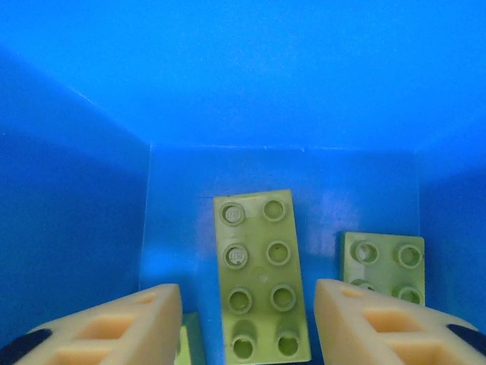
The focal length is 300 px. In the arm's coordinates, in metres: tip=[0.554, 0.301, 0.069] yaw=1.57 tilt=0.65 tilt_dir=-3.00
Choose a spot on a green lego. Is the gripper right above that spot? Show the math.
Green lego: at (266, 331)
Going straight down, the gripper lands at: (252, 286)
Offset right in the image ≈ 0.005 m
Offset up in the image ≈ -0.016 m
Image right, in the arm's axes = (cos(yaw), sin(yaw)) = (cos(1.57), sin(1.57)) = (0.001, 1.000)
Image up, in the arm's axes = (-sin(yaw), cos(yaw)) = (-1.000, 0.001)
Move = offset right × image right + offset up × image up = 0.005 × (0.001, 1.000) + (-0.016) × (-1.000, 0.001) = (0.016, 0.005) m
New position = tip + move = (0.554, 0.301) + (0.016, 0.005) = (0.570, 0.306) m
Distance to move = √(0.016² + 0.005²) = 0.017 m
Lined up (within 0.02 m)? 0.017 < 0.02, so yes
